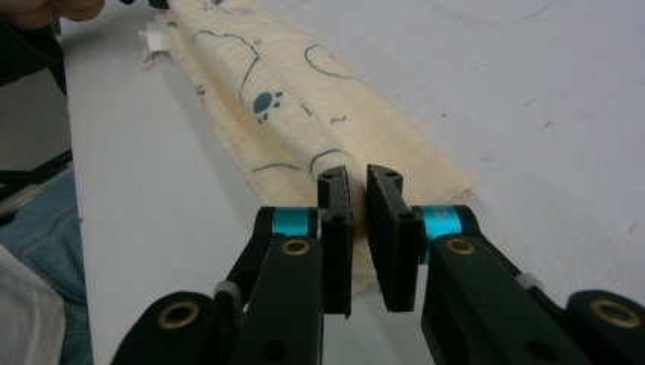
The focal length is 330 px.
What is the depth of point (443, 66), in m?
0.184
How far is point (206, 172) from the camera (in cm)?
19.1
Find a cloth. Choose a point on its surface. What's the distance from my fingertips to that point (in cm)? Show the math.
Where the fingertips would meet: at (348, 201), depth ~ 11.2 cm
Cloth: at (303, 120), depth ~ 15.3 cm
Ahead = object depth - fingertip depth = 15.3 - 11.2 = 4.1 cm
Right of the fingertips ~ -1.7 cm
Down from the fingertips ~ -3.5 cm
Total distance = sqrt(ahead**2 + right**2 + down**2) = sqrt(4.1**2 + (-1.7)**2 + (-3.5)**2) = 5.7 cm
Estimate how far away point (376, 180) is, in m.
0.096
